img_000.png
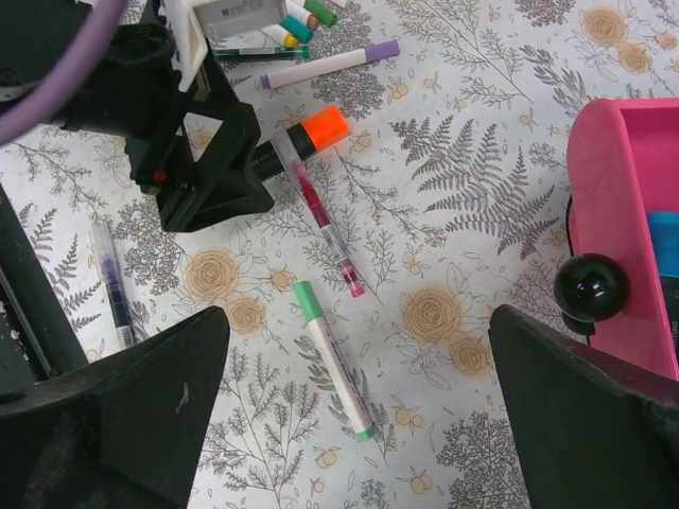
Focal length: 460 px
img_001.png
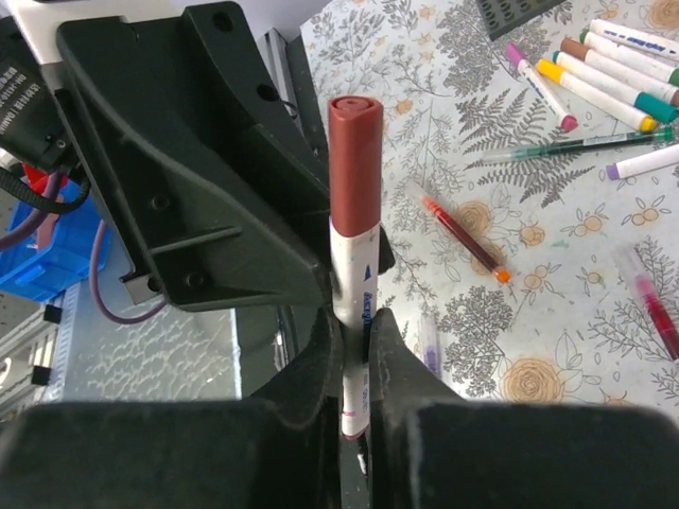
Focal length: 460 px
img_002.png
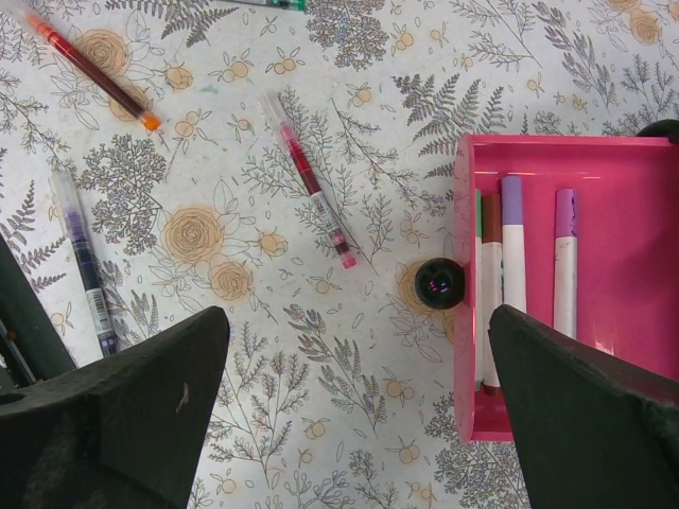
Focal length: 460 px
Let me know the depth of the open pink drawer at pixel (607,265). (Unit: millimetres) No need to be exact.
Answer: Estimated at 277 millimetres.
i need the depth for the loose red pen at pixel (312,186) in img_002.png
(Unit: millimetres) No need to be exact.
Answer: It's 331 millimetres away.
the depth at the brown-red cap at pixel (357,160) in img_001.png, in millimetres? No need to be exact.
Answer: I'd estimate 97 millimetres.
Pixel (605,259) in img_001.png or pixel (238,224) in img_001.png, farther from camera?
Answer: Pixel (605,259) in img_001.png is the more distant one.
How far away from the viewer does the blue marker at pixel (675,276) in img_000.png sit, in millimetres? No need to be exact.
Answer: That's 201 millimetres.
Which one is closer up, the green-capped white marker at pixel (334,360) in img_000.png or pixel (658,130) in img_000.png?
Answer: Pixel (658,130) in img_000.png, by the look of it.
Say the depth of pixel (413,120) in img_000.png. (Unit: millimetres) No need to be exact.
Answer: That's 388 millimetres.
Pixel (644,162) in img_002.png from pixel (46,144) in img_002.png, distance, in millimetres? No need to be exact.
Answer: Close to 393 millimetres.
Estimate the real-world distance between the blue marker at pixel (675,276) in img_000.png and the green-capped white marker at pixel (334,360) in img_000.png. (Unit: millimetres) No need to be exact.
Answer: The distance is about 214 millimetres.
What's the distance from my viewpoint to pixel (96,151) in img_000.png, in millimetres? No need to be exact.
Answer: Close to 386 millimetres.
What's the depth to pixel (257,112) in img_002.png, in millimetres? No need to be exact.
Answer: It's roughly 342 millimetres from the lens.
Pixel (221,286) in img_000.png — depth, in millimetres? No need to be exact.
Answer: About 356 millimetres.
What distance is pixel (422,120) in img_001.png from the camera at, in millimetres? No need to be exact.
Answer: That's 474 millimetres.
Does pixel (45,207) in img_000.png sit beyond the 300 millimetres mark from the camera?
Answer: Yes
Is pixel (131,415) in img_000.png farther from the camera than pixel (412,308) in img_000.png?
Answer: No
